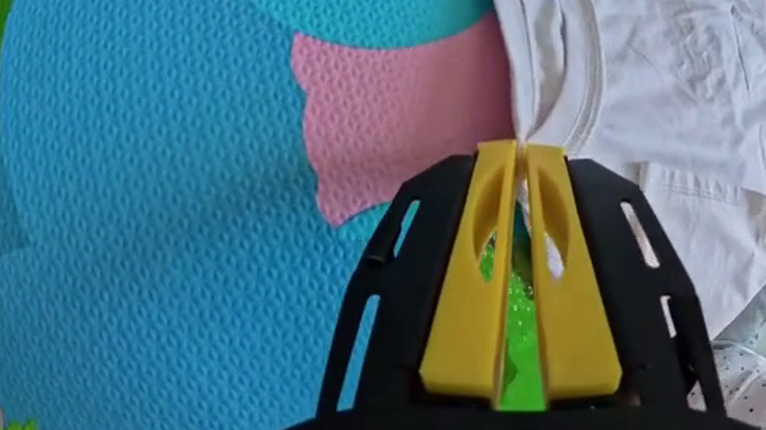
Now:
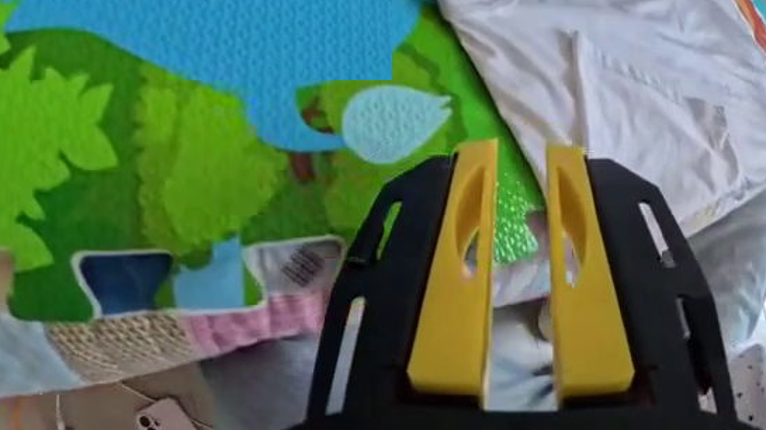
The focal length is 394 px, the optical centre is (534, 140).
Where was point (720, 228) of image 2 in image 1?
hidden
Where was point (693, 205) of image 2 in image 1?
[730, 310]
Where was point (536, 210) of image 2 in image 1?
hidden
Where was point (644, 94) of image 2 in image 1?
[695, 206]
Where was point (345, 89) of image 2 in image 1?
hidden
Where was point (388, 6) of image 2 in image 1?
hidden
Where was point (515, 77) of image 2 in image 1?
hidden
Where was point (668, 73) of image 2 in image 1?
[721, 155]
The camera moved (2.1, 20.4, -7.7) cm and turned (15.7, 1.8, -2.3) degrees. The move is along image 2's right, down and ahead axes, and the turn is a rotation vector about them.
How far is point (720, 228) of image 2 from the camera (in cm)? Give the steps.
Same point in image 1: hidden, so can't triangulate
Depth by eye ~ 71.1 cm
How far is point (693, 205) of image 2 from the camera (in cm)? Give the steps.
Same point in image 1: (730, 310)
Lens distortion: too large to triangulate
Depth by eye ~ 37.3 cm
